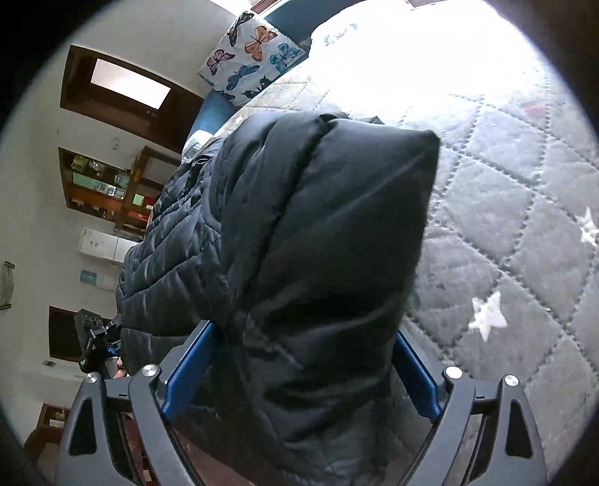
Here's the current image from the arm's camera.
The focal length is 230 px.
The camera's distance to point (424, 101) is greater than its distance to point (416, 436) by 3.9 centimetres.
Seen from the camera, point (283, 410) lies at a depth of 8.4 centimetres.
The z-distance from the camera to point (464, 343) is 8.1 centimetres.
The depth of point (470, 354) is 7.7 centimetres.
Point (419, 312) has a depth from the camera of 10.2 centimetres.
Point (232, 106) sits 133.5 centimetres from the camera.
